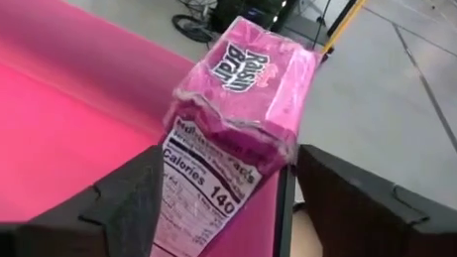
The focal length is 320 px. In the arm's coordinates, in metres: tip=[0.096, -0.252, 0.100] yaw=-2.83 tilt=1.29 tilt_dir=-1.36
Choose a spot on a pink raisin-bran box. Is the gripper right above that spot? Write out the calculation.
Pink raisin-bran box: pixel (233, 137)
Going straight down, the gripper lands at: (230, 157)
Gap right in the image ~ -0.003 m
Gap up in the image ~ -0.001 m
Image right, in the arm's axes = (cos(yaw), sin(yaw)) = (cos(-2.83), sin(-2.83)) = (-0.952, -0.307)
Image up, in the arm's axes = (-sin(yaw), cos(yaw)) = (0.307, -0.952)
Move = gap right * image right + gap up * image up = -0.003 * (-0.952, -0.307) + (-0.001) * (0.307, -0.952) = (0.003, 0.002) m
Goal = tip + move = (0.096, -0.252) + (0.003, 0.002) = (0.099, -0.250) m
Distance to move = sqrt(0.003**2 + 0.002**2) = 0.004 m
Lined up (within 0.02 m)? 0.004 < 0.02, so yes
